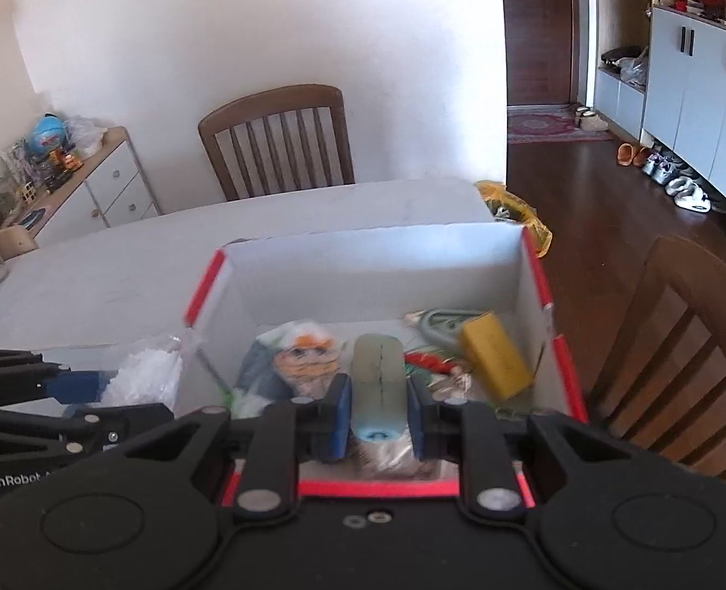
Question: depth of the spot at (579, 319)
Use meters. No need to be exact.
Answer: Approximately 1.3 m

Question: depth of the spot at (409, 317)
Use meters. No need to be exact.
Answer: Approximately 0.4 m

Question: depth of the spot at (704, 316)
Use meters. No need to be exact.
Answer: Approximately 0.4 m

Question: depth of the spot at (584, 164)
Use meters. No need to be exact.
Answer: Approximately 2.0 m

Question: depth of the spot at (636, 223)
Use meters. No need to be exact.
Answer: Approximately 1.6 m

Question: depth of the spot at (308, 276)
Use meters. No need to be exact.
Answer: Approximately 0.4 m

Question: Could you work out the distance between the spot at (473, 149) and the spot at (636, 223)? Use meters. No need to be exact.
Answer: Approximately 1.0 m

